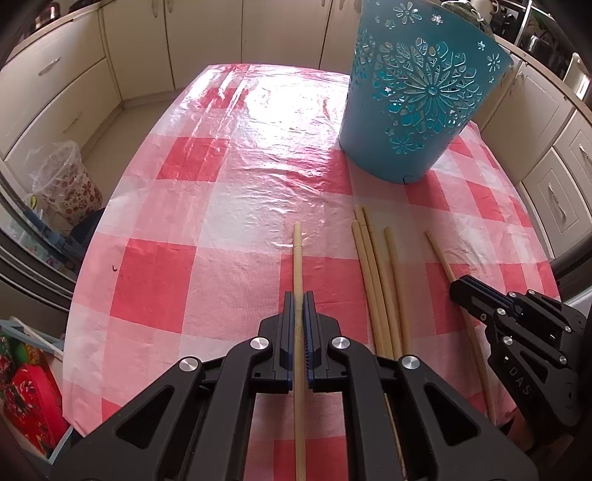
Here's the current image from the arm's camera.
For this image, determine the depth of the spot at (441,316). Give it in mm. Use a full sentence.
The camera is separated from the spot at (441,316) by 135 millimeters.
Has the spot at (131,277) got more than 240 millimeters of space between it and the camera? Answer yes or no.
No.
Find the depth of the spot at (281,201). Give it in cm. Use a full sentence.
The spot at (281,201) lies at roughly 16.5 centimeters from the camera.
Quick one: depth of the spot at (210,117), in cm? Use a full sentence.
Relative to the camera, the spot at (210,117) sits at a depth of 20.4 centimeters.
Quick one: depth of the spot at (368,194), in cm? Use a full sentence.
The spot at (368,194) appears at a camera distance of 18.1 centimeters.
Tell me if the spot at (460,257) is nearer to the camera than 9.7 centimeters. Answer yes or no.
No.
